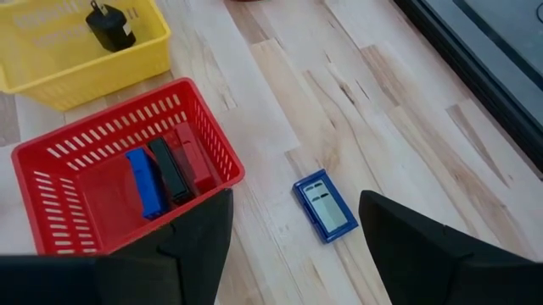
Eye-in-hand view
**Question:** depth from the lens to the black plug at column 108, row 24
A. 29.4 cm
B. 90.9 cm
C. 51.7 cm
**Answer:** A.

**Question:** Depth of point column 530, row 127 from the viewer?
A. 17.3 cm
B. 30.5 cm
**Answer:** B.

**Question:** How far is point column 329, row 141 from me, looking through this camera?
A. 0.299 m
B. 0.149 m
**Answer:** A.

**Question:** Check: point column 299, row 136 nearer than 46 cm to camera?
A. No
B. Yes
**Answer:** B.

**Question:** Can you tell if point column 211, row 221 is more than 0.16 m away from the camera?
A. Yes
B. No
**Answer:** B.

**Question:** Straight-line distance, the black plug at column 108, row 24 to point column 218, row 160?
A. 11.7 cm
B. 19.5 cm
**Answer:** B.

